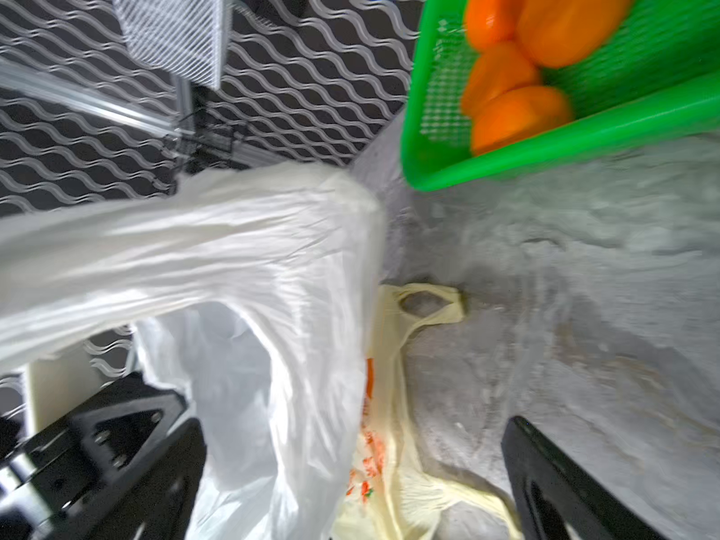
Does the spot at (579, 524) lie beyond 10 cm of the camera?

No

